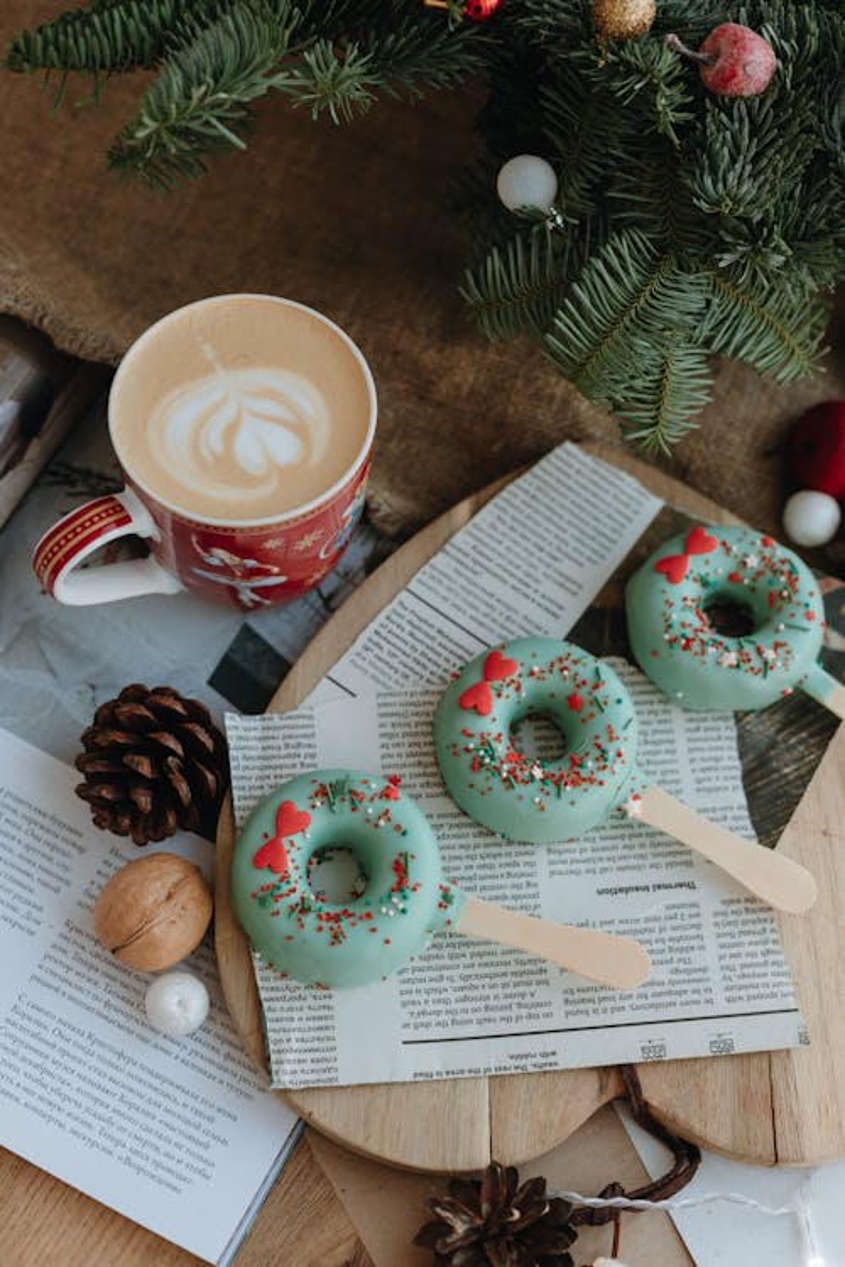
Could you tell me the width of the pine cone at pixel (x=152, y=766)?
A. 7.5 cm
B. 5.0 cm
B
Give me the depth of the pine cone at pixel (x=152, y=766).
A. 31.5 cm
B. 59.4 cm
B
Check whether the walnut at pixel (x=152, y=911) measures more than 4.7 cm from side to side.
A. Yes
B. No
B
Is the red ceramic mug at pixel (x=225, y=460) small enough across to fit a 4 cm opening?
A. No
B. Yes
A
